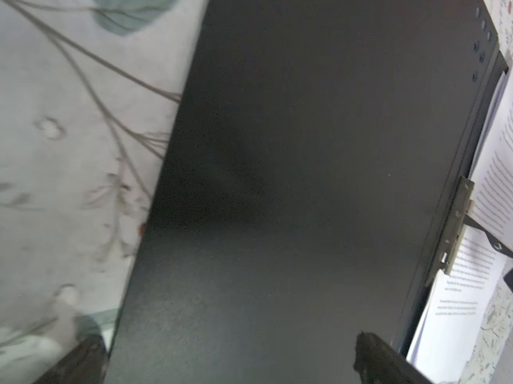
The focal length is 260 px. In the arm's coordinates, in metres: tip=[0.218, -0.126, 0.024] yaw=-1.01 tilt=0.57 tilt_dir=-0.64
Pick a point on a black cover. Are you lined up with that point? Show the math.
Black cover: at (287, 170)
Spot straight below the gripper: (205, 312)
Offset right in the image ≈ 0.044 m
Offset up in the image ≈ 0.054 m
Image right, in the arm's axes = (cos(yaw), sin(yaw)) = (cos(-1.01), sin(-1.01)) = (0.532, -0.847)
Image up, in the arm's axes = (-sin(yaw), cos(yaw)) = (0.847, 0.532)
Move = offset right · image right + offset up · image up = 0.044 · (0.532, -0.847) + 0.054 · (0.847, 0.532) = (0.069, -0.009) m
Target = tip + move = (0.218, -0.126) + (0.069, -0.009) = (0.287, -0.135) m
Distance to move = √(0.069² + (-0.009)²) = 0.070 m
Lined up (within 0.02 m)? 0.070 ≥ 0.02, so no
